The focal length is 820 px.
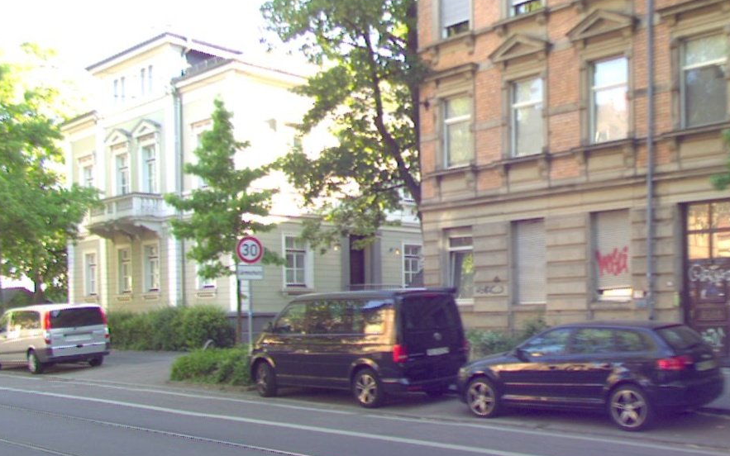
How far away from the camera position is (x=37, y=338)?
24277 mm

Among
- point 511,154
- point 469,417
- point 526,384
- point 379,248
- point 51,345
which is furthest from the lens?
point 379,248

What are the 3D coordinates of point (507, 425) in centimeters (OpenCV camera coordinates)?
(205, 278, 1162)

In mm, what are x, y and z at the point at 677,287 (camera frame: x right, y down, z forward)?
(6687, 1187, 16938)

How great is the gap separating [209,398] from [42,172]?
86.8ft

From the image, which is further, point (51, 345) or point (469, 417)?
point (51, 345)

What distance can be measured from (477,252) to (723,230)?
21.8 ft

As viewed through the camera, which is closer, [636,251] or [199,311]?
[636,251]

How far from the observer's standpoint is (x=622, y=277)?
18.2 m

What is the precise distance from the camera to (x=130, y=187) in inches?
1391

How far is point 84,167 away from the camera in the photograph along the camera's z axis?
39022 mm

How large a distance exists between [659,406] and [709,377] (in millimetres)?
797

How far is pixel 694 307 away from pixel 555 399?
712cm

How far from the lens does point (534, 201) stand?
19978 millimetres

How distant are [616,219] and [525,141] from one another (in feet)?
11.2

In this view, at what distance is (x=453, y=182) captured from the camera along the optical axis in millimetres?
22030

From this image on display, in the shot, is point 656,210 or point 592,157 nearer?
point 656,210

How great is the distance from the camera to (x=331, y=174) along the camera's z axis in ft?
75.8

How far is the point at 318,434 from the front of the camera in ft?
34.5

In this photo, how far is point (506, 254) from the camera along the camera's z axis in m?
20.6

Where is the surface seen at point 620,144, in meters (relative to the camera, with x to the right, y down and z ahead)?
(5.66, -1.81, 17.92)

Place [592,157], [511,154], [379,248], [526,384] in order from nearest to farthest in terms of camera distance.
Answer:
[526,384] → [592,157] → [511,154] → [379,248]

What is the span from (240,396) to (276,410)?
305 cm
